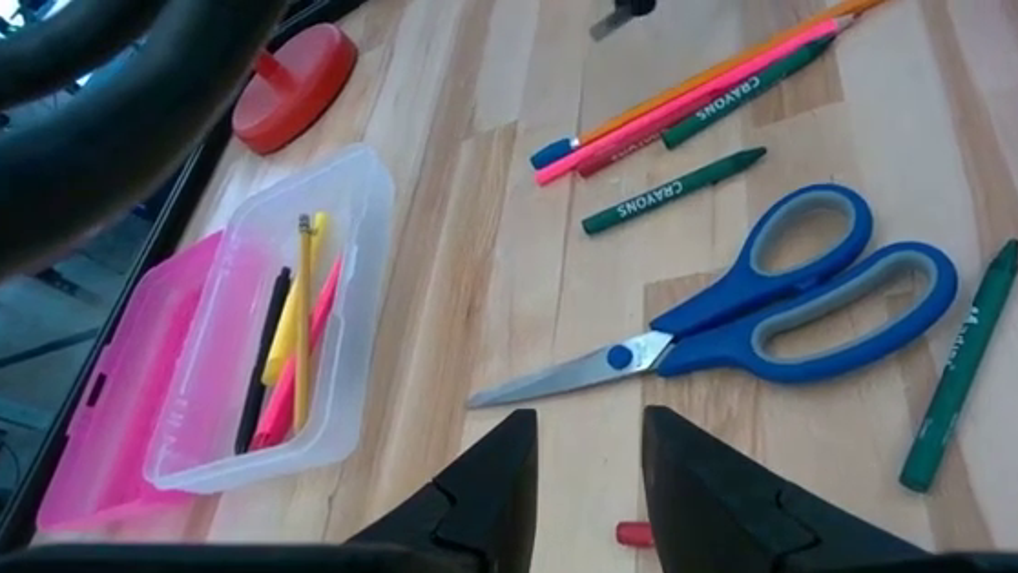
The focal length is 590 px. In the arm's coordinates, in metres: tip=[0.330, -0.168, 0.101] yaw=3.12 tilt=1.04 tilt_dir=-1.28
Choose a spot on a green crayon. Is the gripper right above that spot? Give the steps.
Green crayon: at (933, 437)
Going straight down, the gripper lands at: (729, 567)
Error right in the picture ≈ 0.067 m
Error up in the picture ≈ 0.026 m
Picture right, in the arm's axes = (cos(yaw), sin(yaw)) = (cos(3.12), sin(3.12)) = (-1.000, 0.022)
Picture up, in the arm's axes = (-sin(yaw), cos(yaw)) = (-0.022, -1.000)
Move = error right * picture right + error up * picture up = 0.067 * (-1.000, 0.022) + 0.026 * (-0.022, -1.000) = (-0.068, -0.025) m
Target = tip + move = (0.330, -0.168) + (-0.068, -0.025) = (0.262, -0.193) m
Length of the move = sqrt((-0.068)^2 + (-0.025)^2) = 0.072 m
Lined up (within 0.02 m)? 0.072 >= 0.02, so no
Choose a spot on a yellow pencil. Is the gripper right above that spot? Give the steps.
Yellow pencil: at (305, 219)
Going straight down, the gripper lands at: (729, 567)
Error right in the picture ≈ -0.246 m
Error up in the picture ≈ 0.261 m
Picture right, in the arm's axes = (cos(yaw), sin(yaw)) = (cos(3.12), sin(3.12)) = (-1.000, 0.022)
Picture up, in the arm's axes = (-sin(yaw), cos(yaw)) = (-0.022, -1.000)
Move = error right * picture right + error up * picture up = -0.246 * (-1.000, 0.022) + 0.261 * (-0.022, -1.000) = (0.240, -0.266) m
Target = tip + move = (0.330, -0.168) + (0.240, -0.266) = (0.570, -0.434) m
Length of the move = sqrt(0.240^2 + (-0.266)^2) = 0.358 m
Lined up (within 0.02 m)? 0.358 >= 0.02, so no
